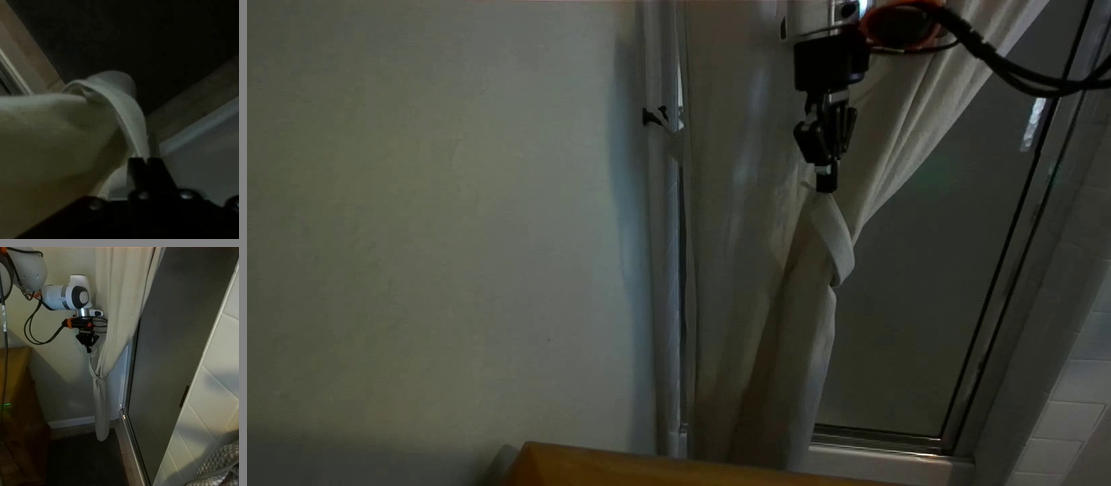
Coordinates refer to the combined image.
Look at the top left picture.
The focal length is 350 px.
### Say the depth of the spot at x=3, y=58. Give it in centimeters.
Estimated at 92.2 cm.

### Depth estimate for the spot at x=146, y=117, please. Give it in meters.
It's 1.078 m away.

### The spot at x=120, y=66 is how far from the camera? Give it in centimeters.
About 104.5 cm from the camera.

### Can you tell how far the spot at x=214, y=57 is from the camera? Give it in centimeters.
Close to 103.5 cm.

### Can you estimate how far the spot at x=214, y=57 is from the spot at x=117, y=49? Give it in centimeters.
About 28.0 cm.

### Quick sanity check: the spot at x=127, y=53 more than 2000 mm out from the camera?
No

